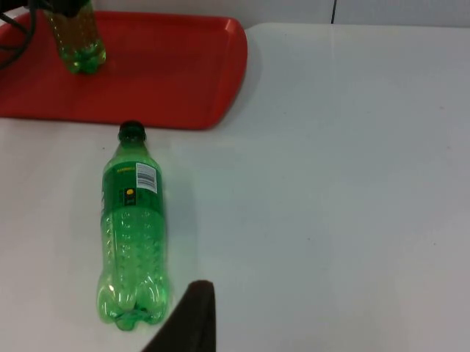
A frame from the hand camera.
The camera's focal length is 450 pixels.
The range from the camera to the bottle at (133, 286) is 38.7 cm.
From the image, the width of the black cap at (131, 130) is estimated at 2.8 cm.
Seen from the camera, of the black cap at (131, 130) and the red tray the further one is the red tray.
The span of the bottle at (133, 286) from edge to edge is 5.9 cm.
